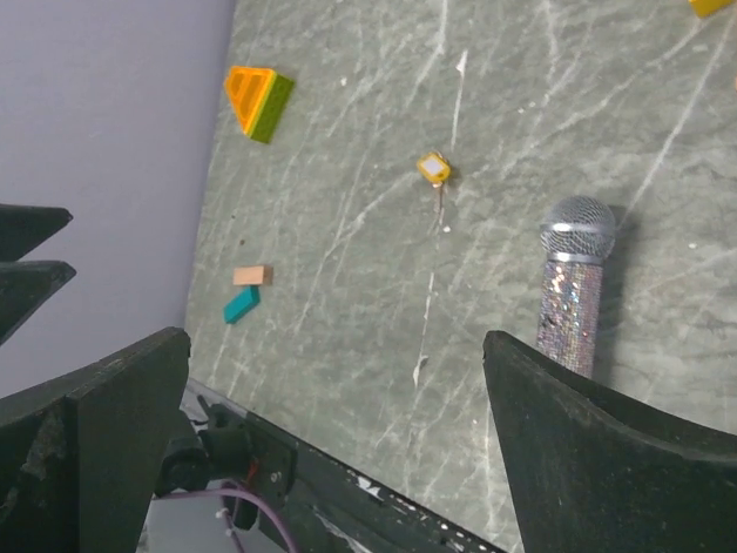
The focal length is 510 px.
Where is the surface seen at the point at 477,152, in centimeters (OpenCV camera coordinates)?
(10.0, -11.5, 47.2)

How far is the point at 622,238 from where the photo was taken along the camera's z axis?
373 mm

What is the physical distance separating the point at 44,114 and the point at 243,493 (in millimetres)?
600

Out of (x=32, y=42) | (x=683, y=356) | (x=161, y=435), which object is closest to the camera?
(x=161, y=435)

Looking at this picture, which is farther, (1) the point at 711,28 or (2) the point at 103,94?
(2) the point at 103,94

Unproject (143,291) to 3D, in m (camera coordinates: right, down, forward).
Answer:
(-0.377, 0.025, 0.840)

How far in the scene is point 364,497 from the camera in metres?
0.517

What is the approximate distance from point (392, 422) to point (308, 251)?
23.7cm

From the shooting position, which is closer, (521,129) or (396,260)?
(521,129)

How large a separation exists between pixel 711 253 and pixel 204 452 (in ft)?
1.709

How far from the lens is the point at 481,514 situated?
0.426 metres

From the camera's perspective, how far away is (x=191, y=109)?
865mm

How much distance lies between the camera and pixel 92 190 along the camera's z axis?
2.525 feet

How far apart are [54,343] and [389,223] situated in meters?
0.565

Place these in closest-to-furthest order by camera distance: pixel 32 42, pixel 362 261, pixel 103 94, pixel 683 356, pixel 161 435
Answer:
1. pixel 161 435
2. pixel 683 356
3. pixel 362 261
4. pixel 32 42
5. pixel 103 94

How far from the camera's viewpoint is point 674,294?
0.346 meters

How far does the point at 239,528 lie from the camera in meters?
0.659

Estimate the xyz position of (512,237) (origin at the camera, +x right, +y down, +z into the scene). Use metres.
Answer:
(0.122, -0.033, 0.435)

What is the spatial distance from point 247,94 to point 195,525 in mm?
630

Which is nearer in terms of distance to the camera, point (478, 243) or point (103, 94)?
point (478, 243)

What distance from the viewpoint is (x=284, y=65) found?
722 mm

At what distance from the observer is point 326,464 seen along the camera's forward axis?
1.842ft

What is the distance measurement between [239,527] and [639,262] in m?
0.567
